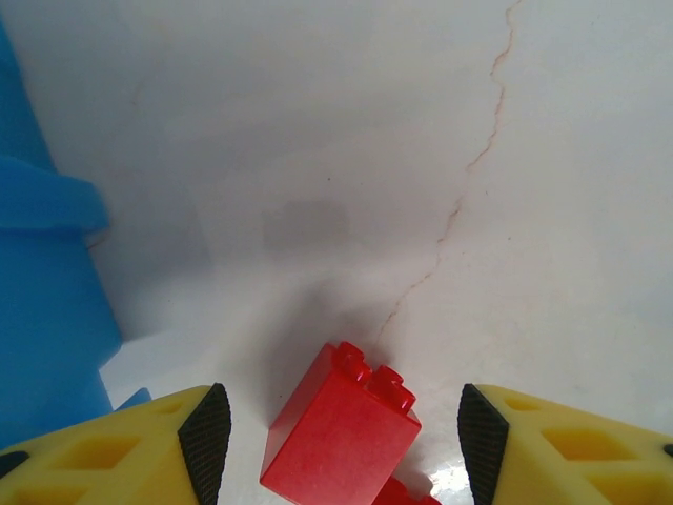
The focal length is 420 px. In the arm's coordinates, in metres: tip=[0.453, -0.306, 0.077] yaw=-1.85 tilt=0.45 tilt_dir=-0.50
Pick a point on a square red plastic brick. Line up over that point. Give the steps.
Square red plastic brick: pixel (347, 425)
Going straight down, the gripper lands at: (334, 374)
Offset right in the picture ≈ 0.003 m
Offset up in the picture ≈ -0.015 m
Picture right, in the arm's axes = (cos(yaw), sin(yaw)) = (cos(-1.85), sin(-1.85)) = (-0.276, -0.961)
Picture up, in the arm's axes = (-sin(yaw), cos(yaw)) = (0.961, -0.276)
Move = offset right × picture right + offset up × picture up = 0.003 × (-0.276, -0.961) + (-0.015) × (0.961, -0.276) = (-0.015, 0.001) m
Goal = tip + move = (0.453, -0.306) + (-0.015, 0.001) = (0.438, -0.305) m
Length of the move = √((-0.015)² + 0.001²) = 0.015 m
Lined up to begin with (within 0.02 m)? 0.015 < 0.02, so yes
